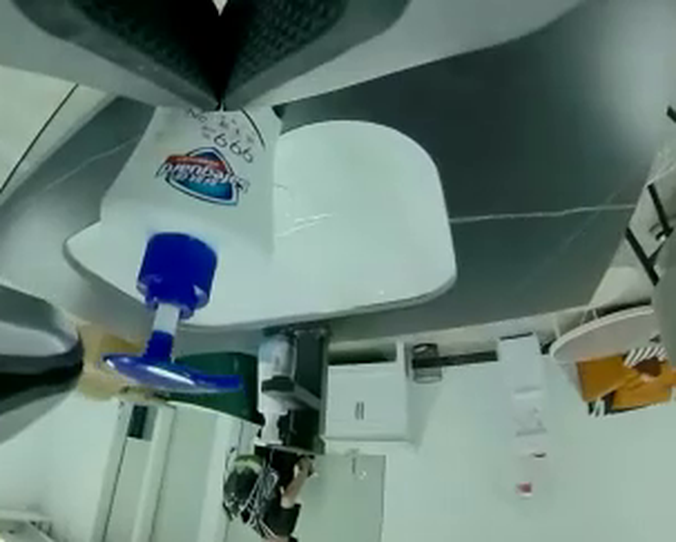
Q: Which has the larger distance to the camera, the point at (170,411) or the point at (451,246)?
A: the point at (170,411)
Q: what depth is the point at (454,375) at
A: 3.22 metres
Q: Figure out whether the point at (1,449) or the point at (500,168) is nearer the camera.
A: the point at (500,168)
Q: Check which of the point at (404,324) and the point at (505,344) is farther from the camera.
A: the point at (505,344)
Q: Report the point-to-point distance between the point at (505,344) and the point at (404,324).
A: 2.87 metres
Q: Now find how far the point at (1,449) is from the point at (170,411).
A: 2.88 metres
